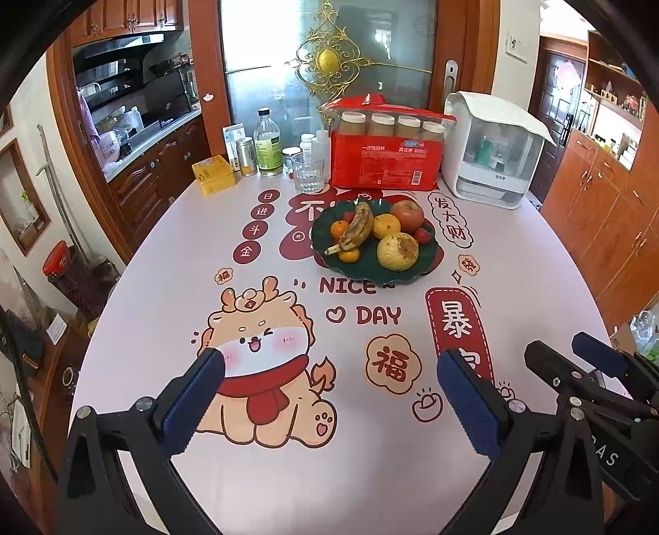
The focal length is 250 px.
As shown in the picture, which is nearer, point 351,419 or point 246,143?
point 351,419

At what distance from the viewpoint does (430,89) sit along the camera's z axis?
541 millimetres

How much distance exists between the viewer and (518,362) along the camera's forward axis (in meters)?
0.314

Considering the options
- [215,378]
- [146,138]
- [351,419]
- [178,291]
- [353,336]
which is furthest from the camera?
[146,138]

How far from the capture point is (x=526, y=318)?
366mm

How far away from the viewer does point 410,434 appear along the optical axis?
26.6 cm

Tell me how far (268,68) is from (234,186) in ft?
1.243

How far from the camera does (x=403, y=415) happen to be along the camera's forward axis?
0.933ft

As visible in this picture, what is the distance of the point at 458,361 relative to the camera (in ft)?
0.307

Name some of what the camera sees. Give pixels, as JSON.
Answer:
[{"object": "frosted glass door", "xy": [329, 61]}]

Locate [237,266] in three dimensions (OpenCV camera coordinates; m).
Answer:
(-0.168, -0.023, 0.452)

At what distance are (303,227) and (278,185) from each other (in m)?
0.203

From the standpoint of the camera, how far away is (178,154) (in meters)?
1.491

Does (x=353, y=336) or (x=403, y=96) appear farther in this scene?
(x=403, y=96)

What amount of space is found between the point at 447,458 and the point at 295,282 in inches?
14.22

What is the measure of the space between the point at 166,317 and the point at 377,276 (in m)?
0.375

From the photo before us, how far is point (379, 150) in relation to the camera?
528mm

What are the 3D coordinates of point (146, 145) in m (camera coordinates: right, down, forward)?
(-1.142, -0.845, 1.124)
